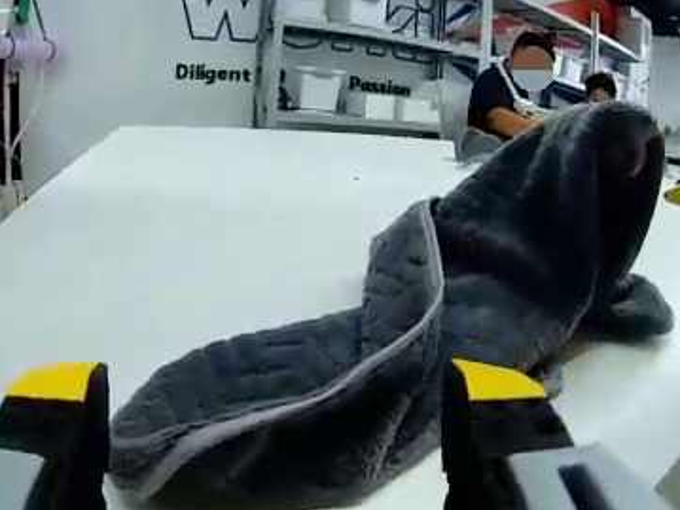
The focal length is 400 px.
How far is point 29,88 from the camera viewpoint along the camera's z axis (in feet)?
5.923

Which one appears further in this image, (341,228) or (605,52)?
(605,52)

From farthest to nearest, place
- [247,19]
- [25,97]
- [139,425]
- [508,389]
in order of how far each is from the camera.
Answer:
1. [247,19]
2. [25,97]
3. [139,425]
4. [508,389]

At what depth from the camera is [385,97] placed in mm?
2450

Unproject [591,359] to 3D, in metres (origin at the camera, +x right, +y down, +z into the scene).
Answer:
(0.185, 0.084, 0.244)

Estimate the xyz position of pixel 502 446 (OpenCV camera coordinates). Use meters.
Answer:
(0.036, 0.042, 0.074)

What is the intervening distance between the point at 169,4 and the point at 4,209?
1.706 metres

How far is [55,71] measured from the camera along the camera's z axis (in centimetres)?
187.4

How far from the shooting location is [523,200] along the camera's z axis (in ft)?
0.903

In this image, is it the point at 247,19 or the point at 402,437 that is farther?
the point at 247,19

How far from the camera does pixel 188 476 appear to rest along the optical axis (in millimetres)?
129

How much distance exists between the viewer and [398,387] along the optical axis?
168mm

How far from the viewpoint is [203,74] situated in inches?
94.80

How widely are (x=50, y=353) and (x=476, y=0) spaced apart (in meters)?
3.679

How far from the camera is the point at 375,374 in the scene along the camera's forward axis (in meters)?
0.156

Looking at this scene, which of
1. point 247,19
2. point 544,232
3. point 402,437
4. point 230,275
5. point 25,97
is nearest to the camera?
point 402,437

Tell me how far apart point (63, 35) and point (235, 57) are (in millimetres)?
1223

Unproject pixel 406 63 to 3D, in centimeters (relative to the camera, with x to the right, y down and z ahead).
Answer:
(56.7, -149.8, 290.3)

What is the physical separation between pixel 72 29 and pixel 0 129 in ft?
2.644

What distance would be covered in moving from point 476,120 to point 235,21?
1.787 meters

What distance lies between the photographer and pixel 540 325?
243mm

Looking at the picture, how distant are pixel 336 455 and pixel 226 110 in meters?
2.776

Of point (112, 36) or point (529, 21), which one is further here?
point (529, 21)
